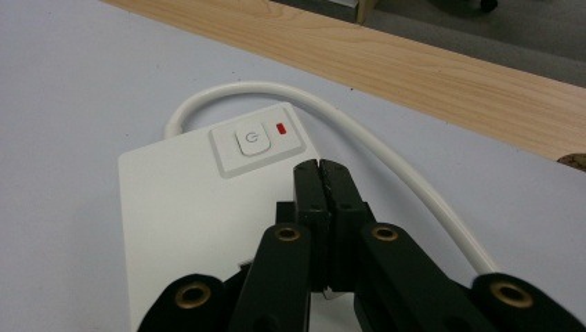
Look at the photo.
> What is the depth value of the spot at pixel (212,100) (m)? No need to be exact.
0.18
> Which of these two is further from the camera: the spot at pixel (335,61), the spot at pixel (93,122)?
spot at pixel (335,61)
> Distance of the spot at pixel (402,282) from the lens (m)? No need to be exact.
0.06
